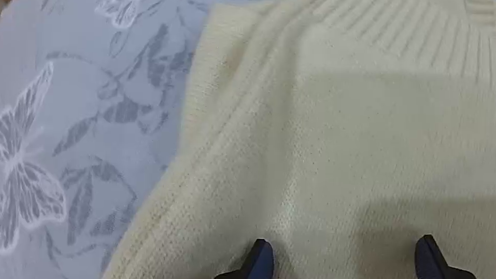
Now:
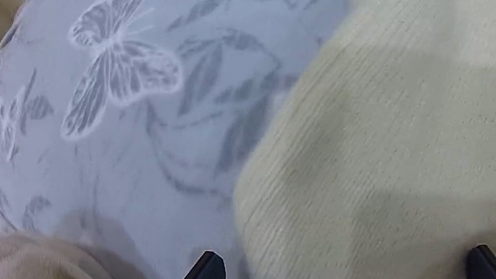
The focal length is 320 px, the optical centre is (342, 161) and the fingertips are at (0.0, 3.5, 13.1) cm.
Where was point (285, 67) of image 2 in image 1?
[138, 199]
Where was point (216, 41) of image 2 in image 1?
[87, 171]
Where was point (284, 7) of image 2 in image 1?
[138, 131]
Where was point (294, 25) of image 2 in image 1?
[146, 152]
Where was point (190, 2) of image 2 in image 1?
[68, 124]
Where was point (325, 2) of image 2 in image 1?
[172, 122]
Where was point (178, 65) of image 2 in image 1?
[62, 194]
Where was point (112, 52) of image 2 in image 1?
[17, 172]
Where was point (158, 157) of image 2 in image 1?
out of view
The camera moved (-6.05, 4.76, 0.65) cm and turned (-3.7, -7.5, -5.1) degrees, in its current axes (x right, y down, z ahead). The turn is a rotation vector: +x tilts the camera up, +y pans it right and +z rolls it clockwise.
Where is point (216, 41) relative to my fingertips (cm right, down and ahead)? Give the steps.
In image 1: (87, 171)
Lens distortion: too large to triangulate
Depth by eye ≈ 15.3 cm
Right of the camera ≈ -6.7 cm
Down from the camera ≈ -6.4 cm
From the fingertips = (right, down, depth) - fingertips = (-6.7, -6.4, 15.3) - (0.0, 3.5, 13.1) = (-6.7, -9.9, 2.2) cm
Between the fingers? no
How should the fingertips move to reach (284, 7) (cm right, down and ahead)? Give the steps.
In image 1: (138, 131)
Lens distortion: too large to triangulate
Depth by eye ≈ 15.8 cm
Right of the camera ≈ -3.1 cm
Down from the camera ≈ -8.4 cm
From the fingertips = (right, down, depth) - fingertips = (-3.1, -8.4, 15.8) - (0.0, 3.5, 13.1) = (-3.1, -11.9, 2.7) cm
Between the fingers? no
